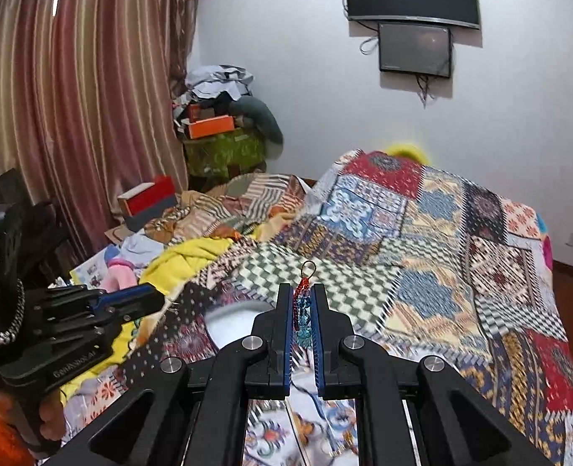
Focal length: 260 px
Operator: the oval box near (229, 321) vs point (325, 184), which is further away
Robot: point (325, 184)
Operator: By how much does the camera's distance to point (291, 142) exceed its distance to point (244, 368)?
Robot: approx. 168.5 centimetres
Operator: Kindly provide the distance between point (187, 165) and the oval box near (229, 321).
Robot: approx. 170.0 centimetres
